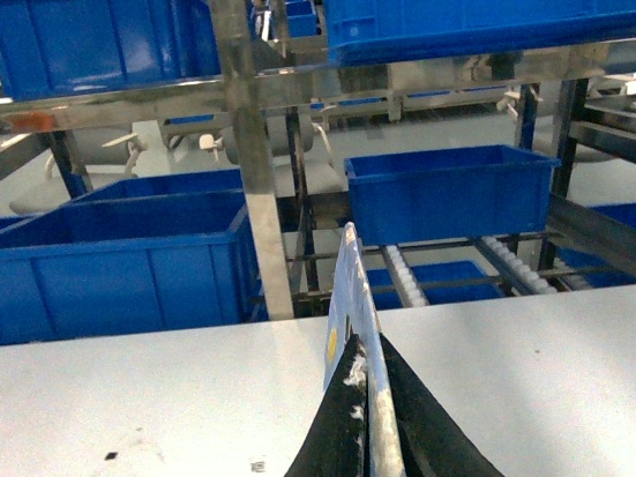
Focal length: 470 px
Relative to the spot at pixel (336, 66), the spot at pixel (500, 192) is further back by five hundred ten millimetres.
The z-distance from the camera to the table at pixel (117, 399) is five hundred ninety-one millimetres.
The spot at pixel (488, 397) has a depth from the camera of five hundred thirty-one millimetres.
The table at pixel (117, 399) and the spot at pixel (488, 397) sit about four hundred fifty-six millimetres from each other.
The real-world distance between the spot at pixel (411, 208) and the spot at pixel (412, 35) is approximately five hundred seventy-four millimetres.
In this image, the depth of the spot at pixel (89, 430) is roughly five hundred fifty-two millimetres.
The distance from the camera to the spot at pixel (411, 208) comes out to one thousand fifty-one millimetres.
